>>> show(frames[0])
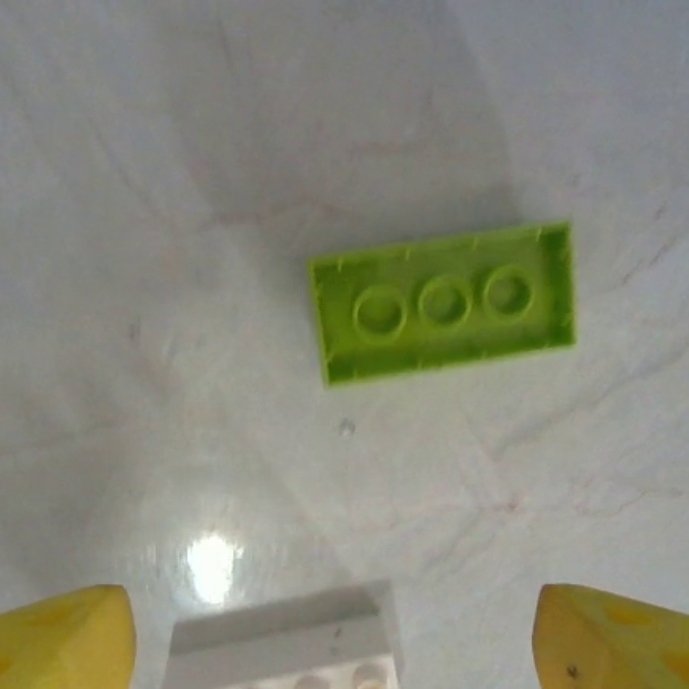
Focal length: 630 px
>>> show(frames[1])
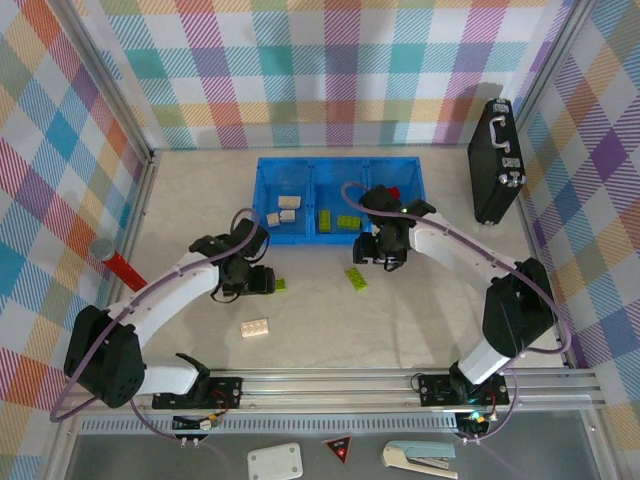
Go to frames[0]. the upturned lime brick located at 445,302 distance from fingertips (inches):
3.4
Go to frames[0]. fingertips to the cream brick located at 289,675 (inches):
3.3
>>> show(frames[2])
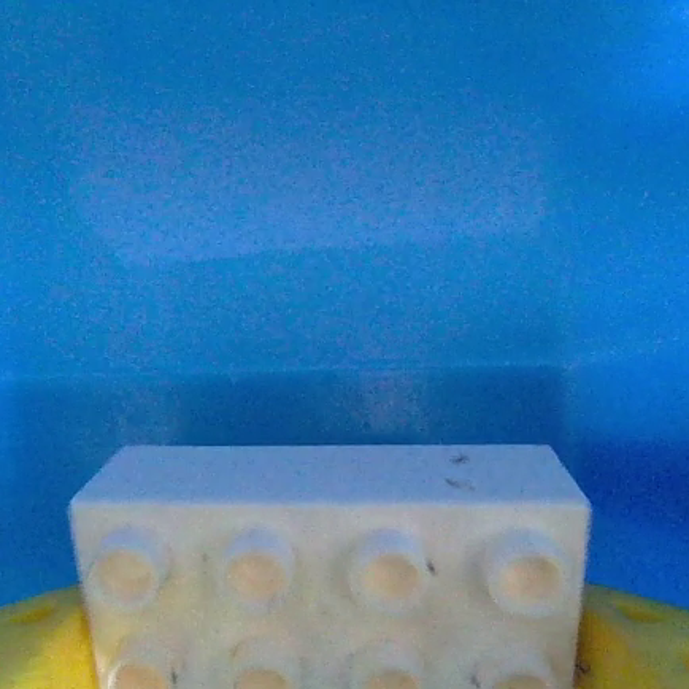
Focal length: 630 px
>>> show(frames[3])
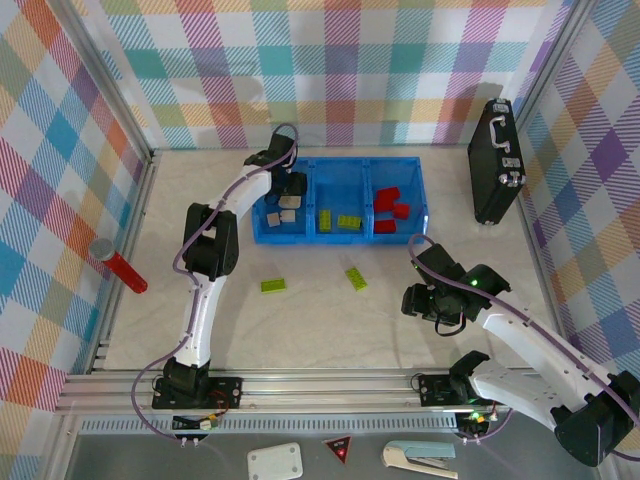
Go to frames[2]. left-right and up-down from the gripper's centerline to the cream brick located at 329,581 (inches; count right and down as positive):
+0.0, -0.6
